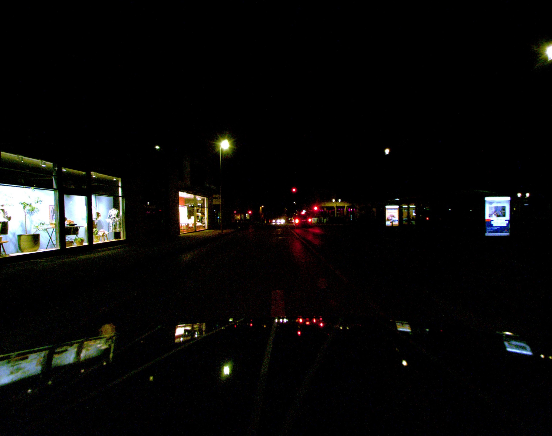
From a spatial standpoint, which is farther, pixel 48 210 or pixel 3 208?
pixel 48 210

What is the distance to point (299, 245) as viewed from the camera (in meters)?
10.8

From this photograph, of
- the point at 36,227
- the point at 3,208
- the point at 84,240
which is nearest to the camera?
the point at 3,208

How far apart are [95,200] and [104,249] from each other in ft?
8.28

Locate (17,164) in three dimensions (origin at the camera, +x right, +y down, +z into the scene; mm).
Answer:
(-8518, -1836, 6356)

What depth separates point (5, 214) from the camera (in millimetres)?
6220

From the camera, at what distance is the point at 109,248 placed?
931cm

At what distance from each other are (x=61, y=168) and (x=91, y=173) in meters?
1.14

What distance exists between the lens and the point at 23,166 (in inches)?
291

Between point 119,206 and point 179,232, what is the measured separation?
18.2ft

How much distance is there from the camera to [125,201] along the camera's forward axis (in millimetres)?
10329

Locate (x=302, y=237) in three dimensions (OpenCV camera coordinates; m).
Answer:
(1.90, 1.29, 14.38)

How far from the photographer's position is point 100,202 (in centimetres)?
979

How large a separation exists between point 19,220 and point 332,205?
122 ft

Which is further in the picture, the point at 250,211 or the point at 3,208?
the point at 250,211

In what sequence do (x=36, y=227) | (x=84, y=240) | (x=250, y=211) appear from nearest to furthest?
1. (x=36, y=227)
2. (x=84, y=240)
3. (x=250, y=211)

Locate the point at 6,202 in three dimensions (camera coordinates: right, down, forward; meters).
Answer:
(-9.01, -0.60, 6.46)

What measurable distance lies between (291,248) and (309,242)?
2.16 m

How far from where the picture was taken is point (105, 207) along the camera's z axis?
33.0ft

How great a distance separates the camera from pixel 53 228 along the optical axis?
24.4 ft

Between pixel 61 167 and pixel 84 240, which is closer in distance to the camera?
pixel 61 167

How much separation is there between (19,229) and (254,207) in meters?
47.8

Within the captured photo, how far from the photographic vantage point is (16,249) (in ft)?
22.1
